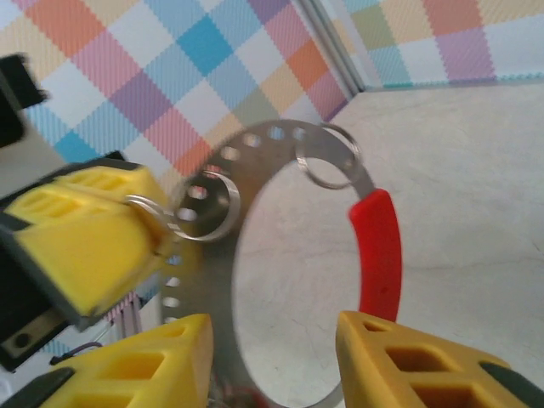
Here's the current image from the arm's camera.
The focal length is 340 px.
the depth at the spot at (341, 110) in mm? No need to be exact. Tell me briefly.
It's 863 mm away.
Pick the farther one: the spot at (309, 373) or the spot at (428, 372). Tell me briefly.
The spot at (309, 373), it's more distant.
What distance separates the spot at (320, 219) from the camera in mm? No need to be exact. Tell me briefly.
Its depth is about 550 mm.
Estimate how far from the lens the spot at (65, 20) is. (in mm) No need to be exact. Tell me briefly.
I'd estimate 572 mm.
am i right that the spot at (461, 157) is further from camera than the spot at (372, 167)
no
